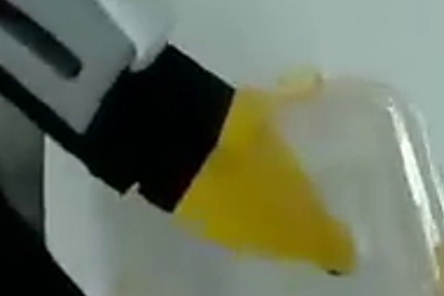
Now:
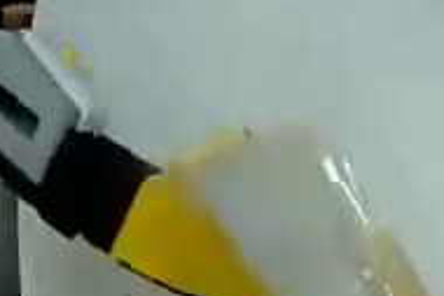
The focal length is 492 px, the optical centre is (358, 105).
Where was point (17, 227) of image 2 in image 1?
hidden
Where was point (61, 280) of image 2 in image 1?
[87, 188]
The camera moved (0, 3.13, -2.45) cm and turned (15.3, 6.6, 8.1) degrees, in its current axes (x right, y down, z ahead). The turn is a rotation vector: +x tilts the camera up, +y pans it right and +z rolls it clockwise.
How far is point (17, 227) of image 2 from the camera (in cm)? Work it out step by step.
Same point in image 1: hidden, so can't triangulate
Depth ~ 26.2 cm
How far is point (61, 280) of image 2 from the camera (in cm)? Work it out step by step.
Same point in image 1: (87, 188)
Lens distortion: too large to triangulate
Depth ~ 22.8 cm
